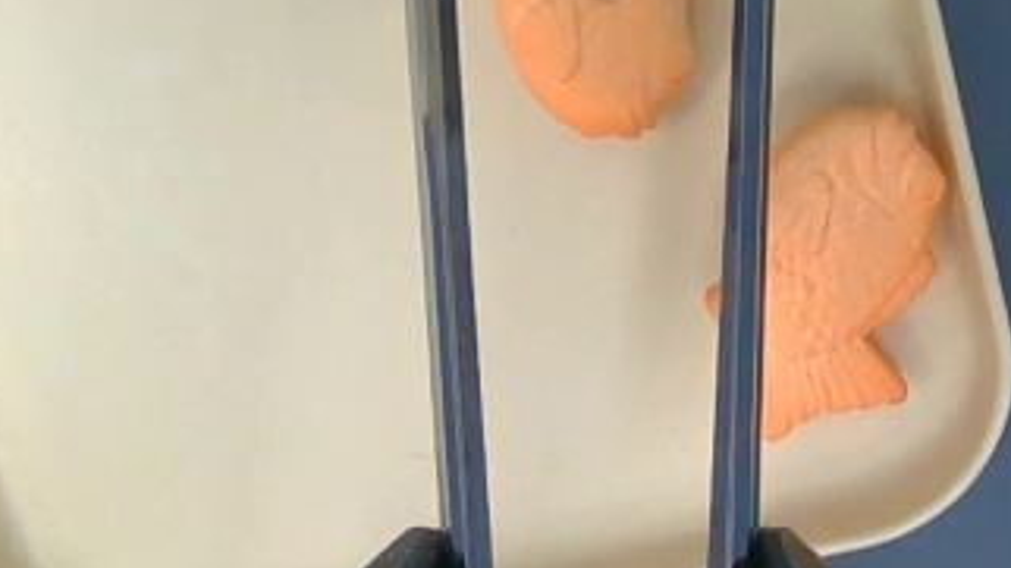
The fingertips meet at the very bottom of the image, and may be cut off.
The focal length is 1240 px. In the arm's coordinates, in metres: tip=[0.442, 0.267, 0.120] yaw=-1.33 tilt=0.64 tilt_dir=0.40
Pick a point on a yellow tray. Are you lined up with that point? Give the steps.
Yellow tray: pixel (102, 252)
Where the gripper would land if lowered vertically: (666, 376)
Gap right in the picture ≈ -0.115 m
Gap up in the picture ≈ 0.022 m
Picture right, in the arm's axes = (cos(yaw), sin(yaw)) = (cos(-1.33), sin(-1.33)) = (0.238, -0.971)
Picture up, in the arm's axes = (-sin(yaw), cos(yaw)) = (0.971, 0.238)
Move = gap right · picture right + gap up · picture up = -0.115 · (0.238, -0.971) + 0.022 · (0.971, 0.238) = (-0.006, 0.117) m
Target = tip + move = (0.442, 0.267) + (-0.006, 0.117) = (0.436, 0.384) m
Distance to move = √((-0.006)² + 0.117²) = 0.117 m
Lined up (within 0.02 m)? 0.117 ≥ 0.02, so no
